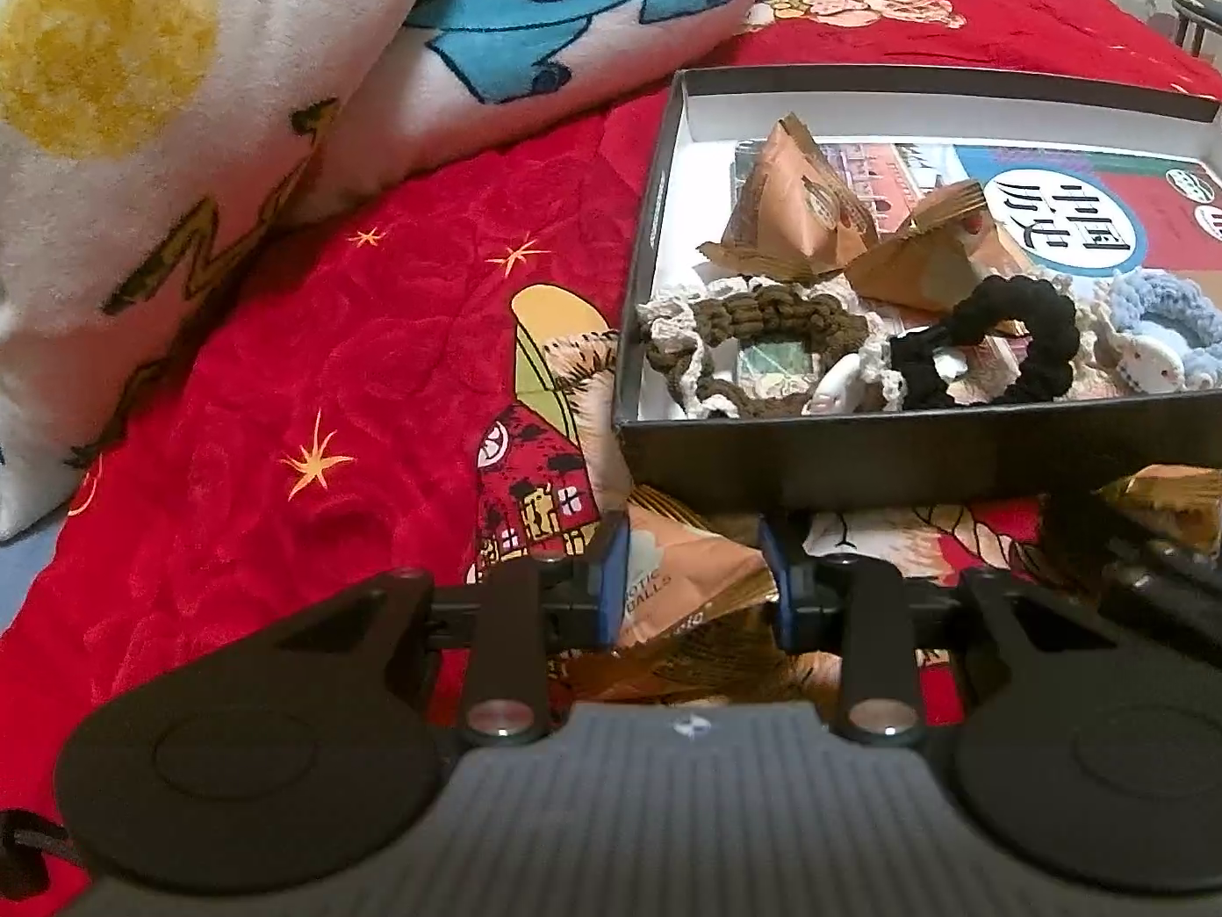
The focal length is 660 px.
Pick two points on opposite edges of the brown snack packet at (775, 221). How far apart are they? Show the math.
True size ≈ 5.5 cm
Edges: (718, 266), (837, 174)
Size in pixels = √((837 − 718)² + (266 − 174)²) = 150 px
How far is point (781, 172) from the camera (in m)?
0.211
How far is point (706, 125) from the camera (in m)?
0.310
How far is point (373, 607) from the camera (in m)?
0.083
